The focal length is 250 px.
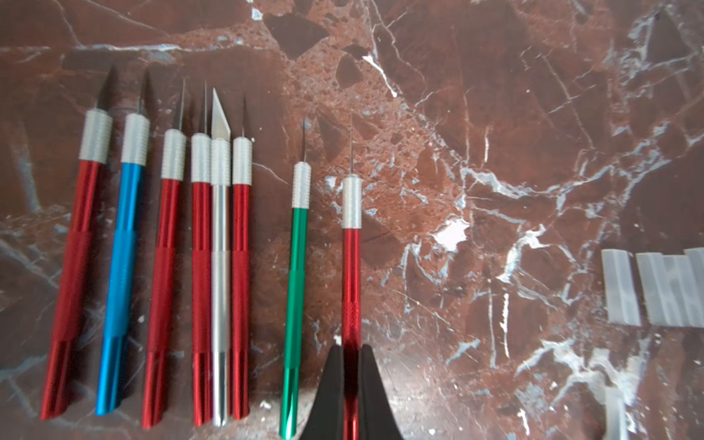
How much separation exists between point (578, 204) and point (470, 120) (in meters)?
0.09

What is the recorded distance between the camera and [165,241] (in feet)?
0.34

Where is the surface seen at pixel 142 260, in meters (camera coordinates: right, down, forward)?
(-0.091, 0.017, 0.108)

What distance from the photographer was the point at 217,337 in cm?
10.4

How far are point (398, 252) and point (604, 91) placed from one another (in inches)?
6.97

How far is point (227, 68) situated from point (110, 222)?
84mm

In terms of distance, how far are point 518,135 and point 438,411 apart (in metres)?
0.15

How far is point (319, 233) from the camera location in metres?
0.12

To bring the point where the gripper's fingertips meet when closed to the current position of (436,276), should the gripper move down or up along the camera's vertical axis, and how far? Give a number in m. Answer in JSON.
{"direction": "up", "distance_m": 0.022}

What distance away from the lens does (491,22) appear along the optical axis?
0.500ft

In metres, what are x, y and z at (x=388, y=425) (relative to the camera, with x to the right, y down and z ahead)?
(0.010, 0.048, 0.061)

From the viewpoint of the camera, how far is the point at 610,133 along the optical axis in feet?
0.53

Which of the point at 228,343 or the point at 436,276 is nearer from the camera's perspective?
the point at 228,343

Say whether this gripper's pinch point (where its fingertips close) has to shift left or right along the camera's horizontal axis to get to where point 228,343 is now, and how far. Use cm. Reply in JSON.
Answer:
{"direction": "left", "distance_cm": 5.2}

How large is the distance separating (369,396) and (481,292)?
0.310 ft

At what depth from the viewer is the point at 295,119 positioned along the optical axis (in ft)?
0.41

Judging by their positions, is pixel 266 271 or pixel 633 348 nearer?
pixel 266 271

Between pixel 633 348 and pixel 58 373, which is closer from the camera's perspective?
pixel 58 373

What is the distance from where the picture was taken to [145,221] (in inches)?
4.30

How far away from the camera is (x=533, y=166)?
14.9 cm

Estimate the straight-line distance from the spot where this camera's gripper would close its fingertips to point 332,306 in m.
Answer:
0.03

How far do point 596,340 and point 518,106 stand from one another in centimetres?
13.9

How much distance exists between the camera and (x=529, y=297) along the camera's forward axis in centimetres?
14.0

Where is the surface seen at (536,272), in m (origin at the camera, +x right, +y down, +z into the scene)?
(0.108, 0.029, 0.143)

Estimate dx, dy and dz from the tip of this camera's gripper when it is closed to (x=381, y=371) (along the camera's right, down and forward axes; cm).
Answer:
(1.5, 2.0, 2.7)
